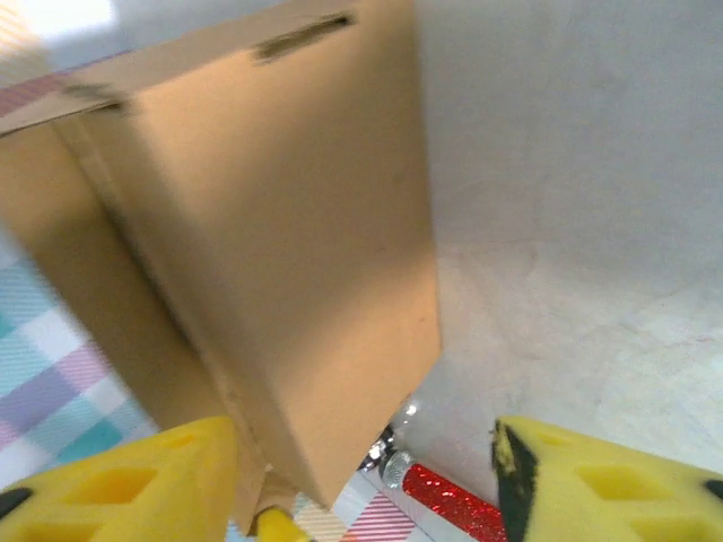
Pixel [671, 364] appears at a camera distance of 9 in.
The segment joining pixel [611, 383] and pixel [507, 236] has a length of 4 in.
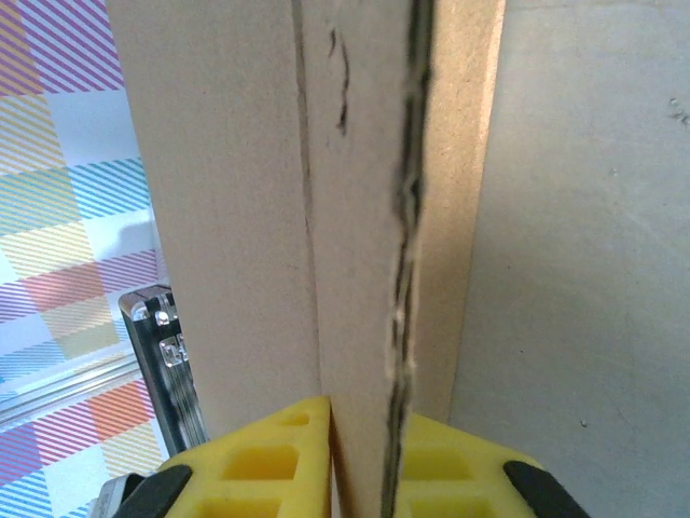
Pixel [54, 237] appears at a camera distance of 20 in.
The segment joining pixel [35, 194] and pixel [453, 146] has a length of 20 in.
